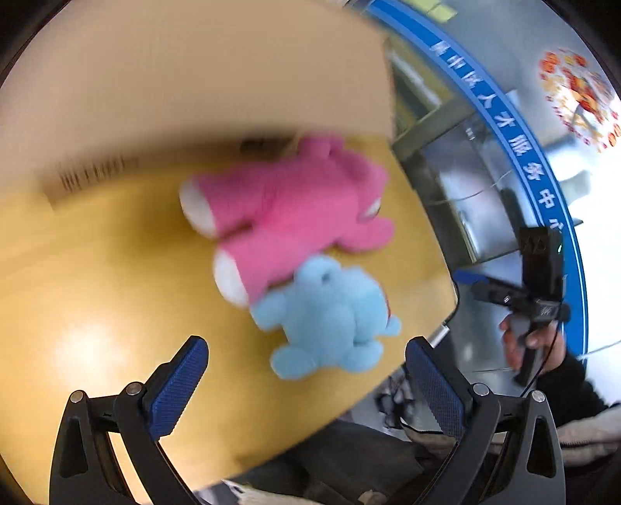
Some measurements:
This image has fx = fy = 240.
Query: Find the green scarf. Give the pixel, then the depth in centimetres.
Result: I don't see any green scarf in this image.
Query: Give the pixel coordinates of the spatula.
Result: I can't see the spatula here.
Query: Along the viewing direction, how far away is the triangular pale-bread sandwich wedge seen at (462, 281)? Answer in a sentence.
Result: I can't spot any triangular pale-bread sandwich wedge.
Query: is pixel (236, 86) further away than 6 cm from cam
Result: yes
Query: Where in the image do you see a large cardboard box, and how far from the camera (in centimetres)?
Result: (194, 86), 8.9 cm
